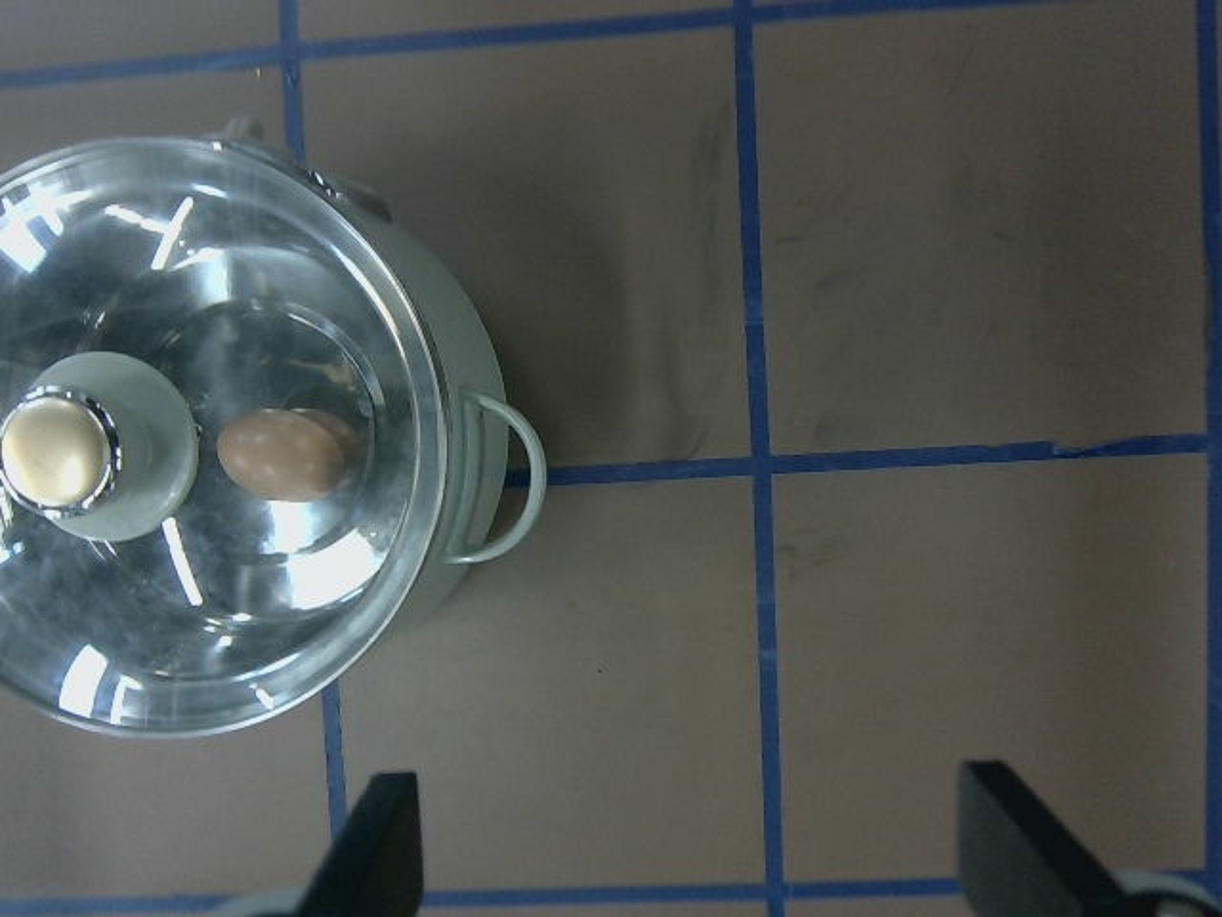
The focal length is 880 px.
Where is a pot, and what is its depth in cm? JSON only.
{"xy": [256, 428], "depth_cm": 39.4}
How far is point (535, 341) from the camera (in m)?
0.475
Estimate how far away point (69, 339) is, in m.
0.398
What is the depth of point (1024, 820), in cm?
12.3
